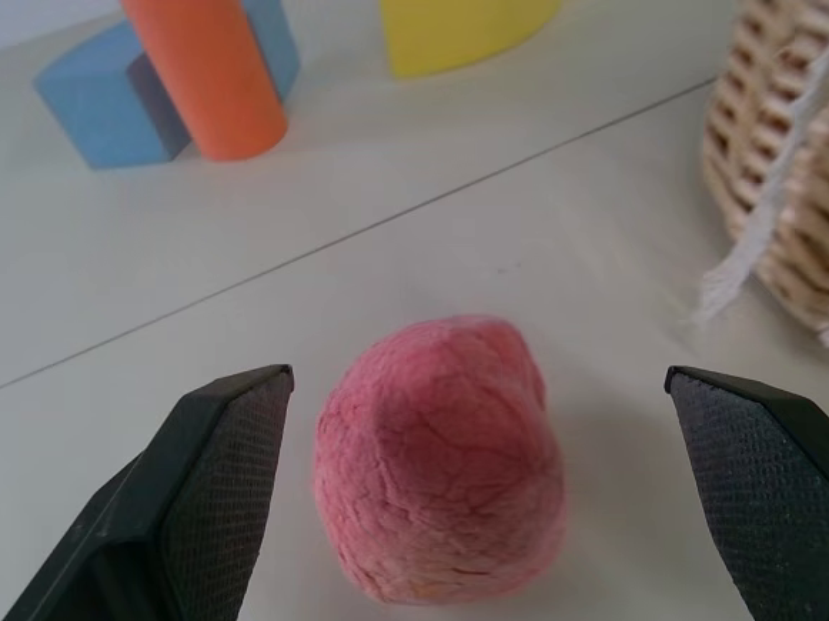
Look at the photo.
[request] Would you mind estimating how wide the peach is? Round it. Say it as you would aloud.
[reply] five centimetres
